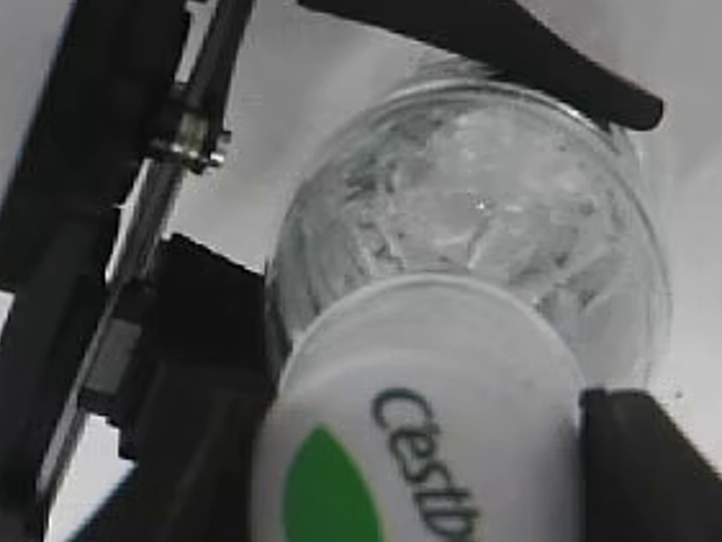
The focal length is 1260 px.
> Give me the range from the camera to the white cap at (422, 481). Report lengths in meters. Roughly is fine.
0.11
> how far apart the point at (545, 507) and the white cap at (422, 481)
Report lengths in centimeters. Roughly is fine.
1
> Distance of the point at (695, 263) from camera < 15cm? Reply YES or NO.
NO.
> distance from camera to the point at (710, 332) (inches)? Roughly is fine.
11
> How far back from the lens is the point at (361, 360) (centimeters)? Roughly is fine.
11
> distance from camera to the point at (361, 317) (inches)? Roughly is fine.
5
